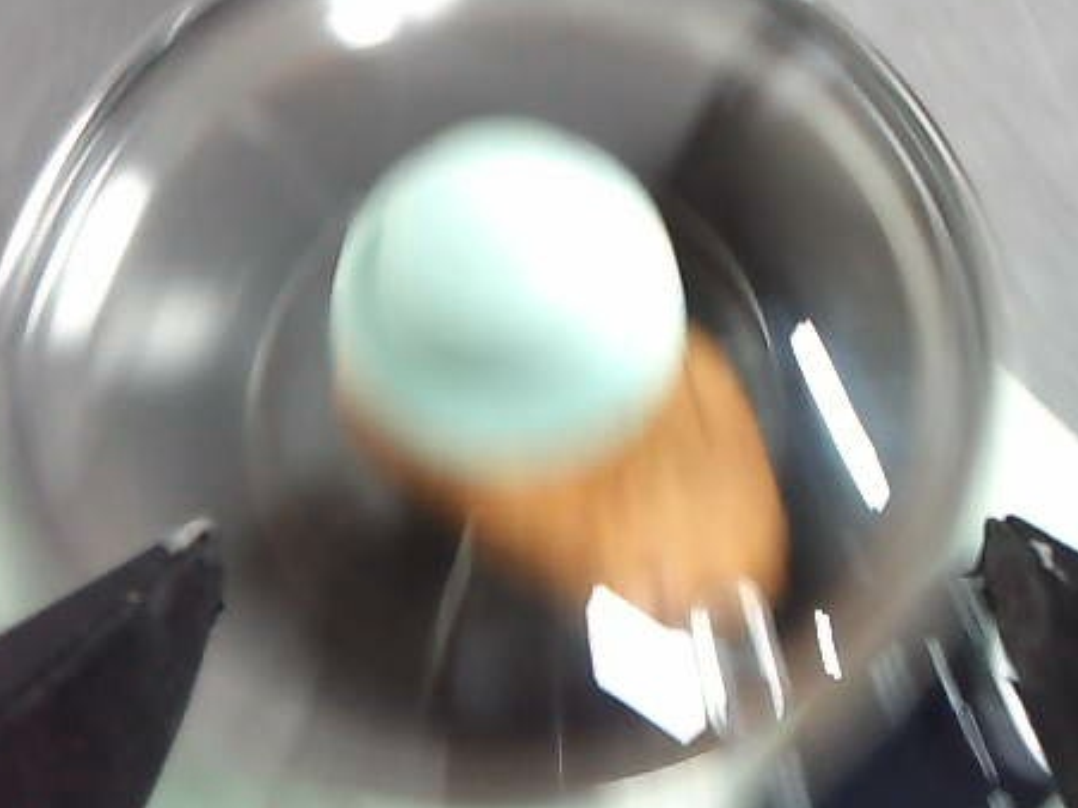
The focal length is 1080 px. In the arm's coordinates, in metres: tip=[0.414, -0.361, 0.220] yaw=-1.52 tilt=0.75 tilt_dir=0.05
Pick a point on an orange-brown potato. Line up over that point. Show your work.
Orange-brown potato: at (670, 496)
Where the gripper would land: (610, 612)
Gap right in the image: about 0.010 m
Gap up in the image: about 0.017 m
Image right, in the arm's axes = (cos(yaw), sin(yaw)) = (cos(-1.52), sin(-1.52)) = (0.051, -0.999)
Image up, in the arm's axes = (-sin(yaw), cos(yaw)) = (0.999, 0.051)
Move = gap right * image right + gap up * image up = 0.010 * (0.051, -0.999) + 0.017 * (0.999, 0.051) = (0.017, -0.009) m
Goal = tip + move = (0.414, -0.361) + (0.017, -0.009) = (0.431, -0.370) m
Distance to move = sqrt(0.017^2 + (-0.009)^2) = 0.019 m
Lined up before the move (within 0.02 m)? 0.019 < 0.02, so yes
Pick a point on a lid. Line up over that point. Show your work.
Lid: at (182, 271)
Where the gripper would land: (610, 612)
Gap right in the image: about -0.075 m
Gap up in the image: about 0.058 m
Image right, in the arm's axes = (cos(yaw), sin(yaw)) = (cos(-1.52), sin(-1.52)) = (0.051, -0.999)
Image up, in the arm's axes = (-sin(yaw), cos(yaw)) = (0.999, 0.051)
Move = gap right * image right + gap up * image up = -0.075 * (0.051, -0.999) + 0.058 * (0.999, 0.051) = (0.054, 0.078) m
Goal = tip + move = (0.414, -0.361) + (0.054, 0.078) = (0.468, -0.283) m
Distance to move = sqrt(0.054^2 + 0.078^2) = 0.095 m
Lined up before the move (within 0.02 m)? 0.095 >= 0.02, so no
